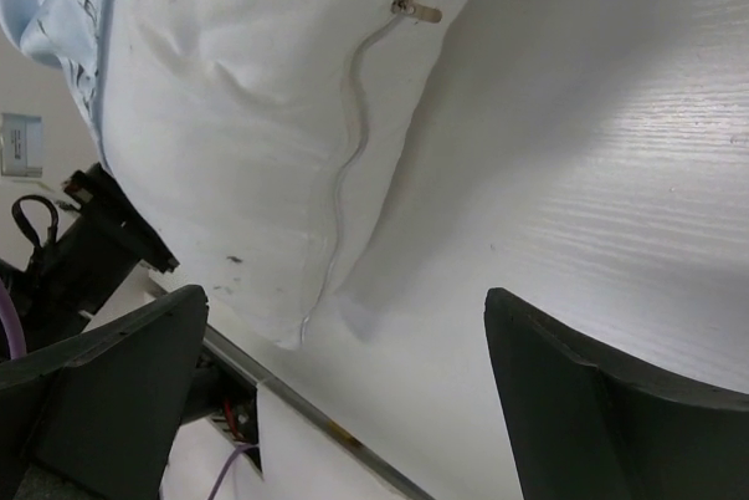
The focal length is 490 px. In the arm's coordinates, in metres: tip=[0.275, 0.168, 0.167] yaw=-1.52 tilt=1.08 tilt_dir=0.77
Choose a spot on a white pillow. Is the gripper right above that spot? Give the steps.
White pillow: pixel (265, 70)
Spot straight below the gripper: (586, 245)
Gap right in the image ≈ -0.044 m
Gap up in the image ≈ 0.072 m
Image right, in the arm's axes = (cos(yaw), sin(yaw)) = (cos(-1.52), sin(-1.52)) = (0.051, -0.999)
Image up, in the arm's axes = (-sin(yaw), cos(yaw)) = (0.999, 0.051)
Move = gap right × image right + gap up × image up = -0.044 × (0.051, -0.999) + 0.072 × (0.999, 0.051) = (0.070, 0.048) m
New position = tip + move = (0.275, 0.168) + (0.070, 0.048) = (0.345, 0.216) m
Length of the move = √(0.070² + 0.048²) = 0.085 m
Lined up (within 0.02 m)? 0.085 ≥ 0.02, so no
